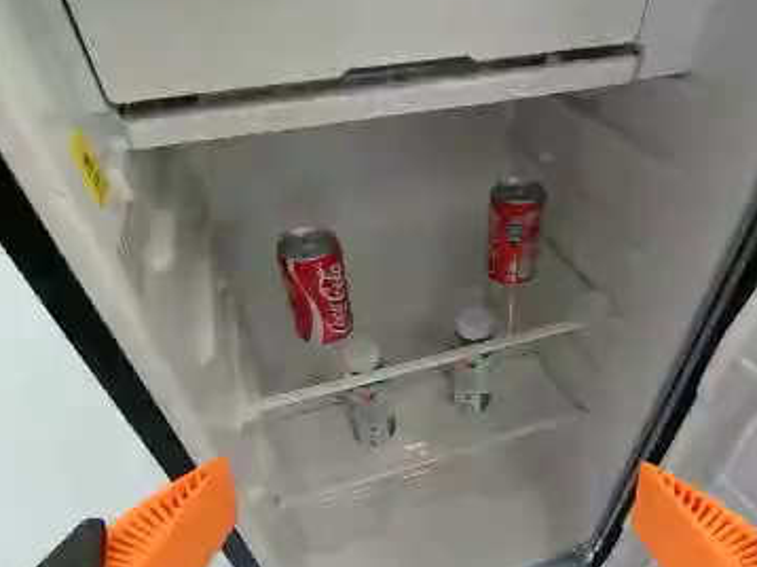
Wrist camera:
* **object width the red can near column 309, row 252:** 55 mm
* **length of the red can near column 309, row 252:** 110 mm
